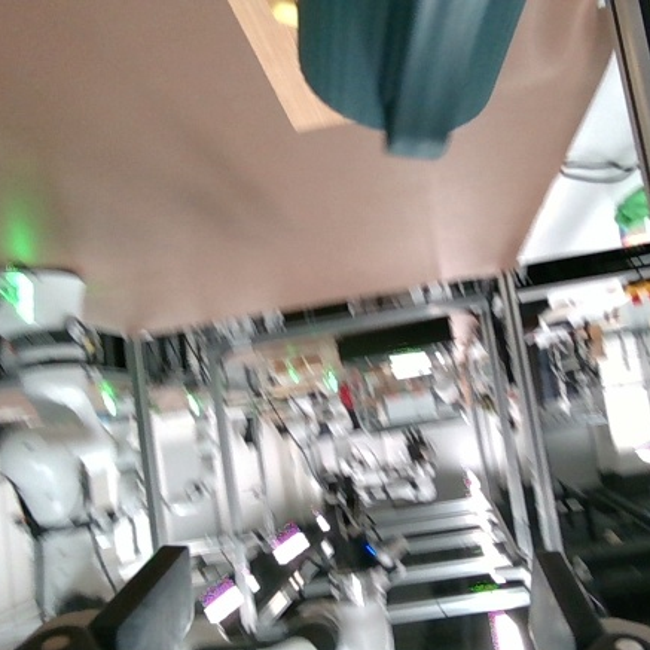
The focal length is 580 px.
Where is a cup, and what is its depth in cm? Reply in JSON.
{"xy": [409, 67], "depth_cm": 18.1}
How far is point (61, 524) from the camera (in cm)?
102.5
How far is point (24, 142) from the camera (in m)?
0.657
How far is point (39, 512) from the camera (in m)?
1.011
